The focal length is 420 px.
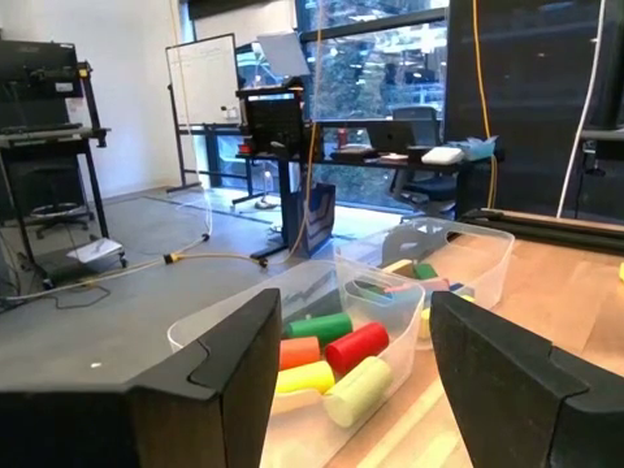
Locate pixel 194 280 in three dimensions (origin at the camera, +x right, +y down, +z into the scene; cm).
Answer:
(-76.9, 30.2, 273.6)

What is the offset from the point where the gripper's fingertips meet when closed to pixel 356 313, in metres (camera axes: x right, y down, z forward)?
(0.037, 0.062, 0.323)

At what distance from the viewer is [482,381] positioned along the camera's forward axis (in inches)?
3.09

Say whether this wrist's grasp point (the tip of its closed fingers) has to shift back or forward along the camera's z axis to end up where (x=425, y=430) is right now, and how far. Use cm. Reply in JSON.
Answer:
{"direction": "forward", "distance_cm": 21.2}

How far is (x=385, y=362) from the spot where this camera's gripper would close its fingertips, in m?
0.27

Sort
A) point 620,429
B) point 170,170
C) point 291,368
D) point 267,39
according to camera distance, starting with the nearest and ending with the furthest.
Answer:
point 620,429 < point 291,368 < point 267,39 < point 170,170

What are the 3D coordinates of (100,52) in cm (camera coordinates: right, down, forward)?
(-210.9, -180.9, 416.2)

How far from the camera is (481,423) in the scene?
0.08 metres

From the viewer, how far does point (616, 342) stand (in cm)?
42.3

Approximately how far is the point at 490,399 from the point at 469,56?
3.25 meters

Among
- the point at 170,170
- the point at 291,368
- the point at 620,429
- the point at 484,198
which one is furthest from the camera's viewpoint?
the point at 170,170

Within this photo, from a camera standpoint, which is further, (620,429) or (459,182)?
(459,182)

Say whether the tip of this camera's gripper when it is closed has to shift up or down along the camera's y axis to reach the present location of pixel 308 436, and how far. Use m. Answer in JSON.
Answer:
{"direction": "down", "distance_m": 0.136}

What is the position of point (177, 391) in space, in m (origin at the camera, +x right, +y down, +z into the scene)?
(-0.019, 0.022, 0.058)

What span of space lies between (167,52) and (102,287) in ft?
9.17

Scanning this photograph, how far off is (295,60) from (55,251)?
2.38 meters

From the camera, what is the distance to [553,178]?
275.6 centimetres

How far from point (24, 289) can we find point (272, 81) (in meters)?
2.47

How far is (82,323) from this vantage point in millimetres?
2248

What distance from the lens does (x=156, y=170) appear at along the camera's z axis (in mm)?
4841

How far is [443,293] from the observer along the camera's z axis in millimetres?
103

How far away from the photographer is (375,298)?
414mm

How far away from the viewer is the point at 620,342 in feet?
1.39

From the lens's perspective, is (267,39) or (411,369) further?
(267,39)

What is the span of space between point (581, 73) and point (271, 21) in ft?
8.58

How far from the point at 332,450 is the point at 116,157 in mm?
4801

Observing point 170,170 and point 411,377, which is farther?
point 170,170
